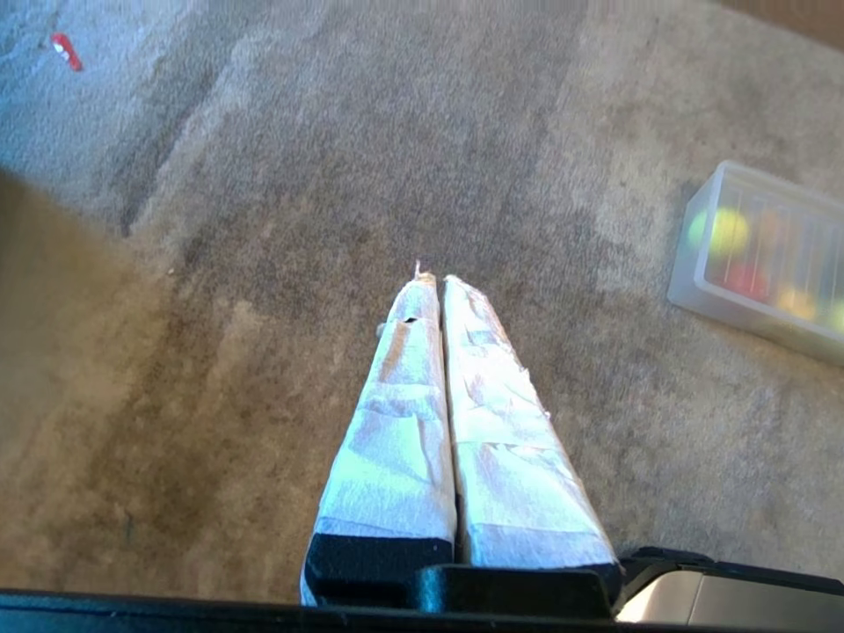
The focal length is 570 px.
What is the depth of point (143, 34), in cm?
77.9
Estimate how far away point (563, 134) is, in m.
0.79
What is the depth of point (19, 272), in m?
0.67
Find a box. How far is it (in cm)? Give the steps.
Location: (771, 324)
Opposite edges: (779, 343), (832, 199)
Size in the image = √((832 − 779)² + (343 − 199)²) = 153 px
True size ≈ 19.7 cm
Depth = focal length × true size ÷ size in the image = 570 × 19.7 ÷ 153 = 73.4 cm
